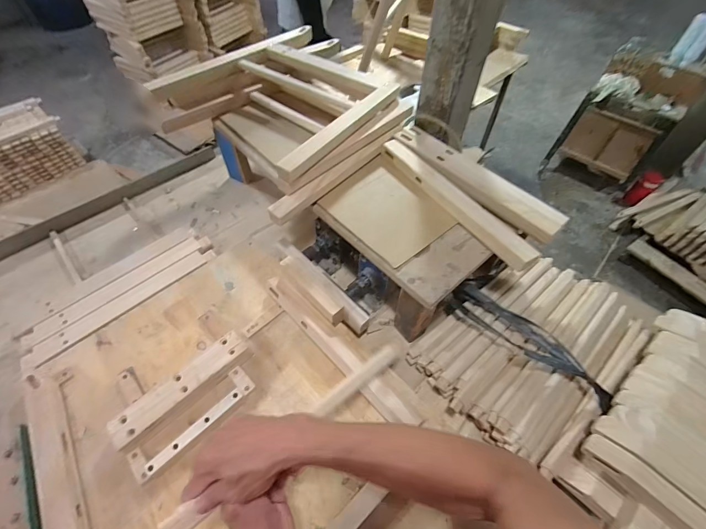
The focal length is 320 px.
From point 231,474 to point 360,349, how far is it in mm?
383

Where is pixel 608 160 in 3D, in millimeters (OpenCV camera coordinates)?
(1493, -612, 1903)

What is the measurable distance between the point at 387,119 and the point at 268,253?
0.446 metres

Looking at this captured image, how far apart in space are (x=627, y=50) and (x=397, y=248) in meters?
2.041

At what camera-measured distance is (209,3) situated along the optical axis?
2.148 m

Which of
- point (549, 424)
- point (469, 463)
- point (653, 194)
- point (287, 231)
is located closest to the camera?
point (469, 463)

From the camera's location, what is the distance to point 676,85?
5.223 ft

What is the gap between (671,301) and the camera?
5.219ft

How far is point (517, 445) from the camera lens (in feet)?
1.834

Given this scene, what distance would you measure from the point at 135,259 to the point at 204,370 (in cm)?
40.3

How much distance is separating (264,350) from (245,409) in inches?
4.63

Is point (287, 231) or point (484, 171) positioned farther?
point (287, 231)

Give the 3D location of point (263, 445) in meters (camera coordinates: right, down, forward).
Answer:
(-0.091, 0.186, 0.334)

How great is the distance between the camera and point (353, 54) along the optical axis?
1448 millimetres

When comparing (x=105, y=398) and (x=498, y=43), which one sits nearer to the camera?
(x=105, y=398)

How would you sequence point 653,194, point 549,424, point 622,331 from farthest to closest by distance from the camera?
point 653,194 → point 622,331 → point 549,424

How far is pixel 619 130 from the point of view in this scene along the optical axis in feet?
5.825

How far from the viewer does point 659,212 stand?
1732 millimetres

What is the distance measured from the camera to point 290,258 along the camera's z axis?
0.729 meters

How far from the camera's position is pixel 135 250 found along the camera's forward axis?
34.12 inches

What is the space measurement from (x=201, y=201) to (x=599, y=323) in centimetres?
106.6

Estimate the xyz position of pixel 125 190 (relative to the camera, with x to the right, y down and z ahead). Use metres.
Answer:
(-0.689, -0.223, 0.984)

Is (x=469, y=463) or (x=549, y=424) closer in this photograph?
(x=469, y=463)
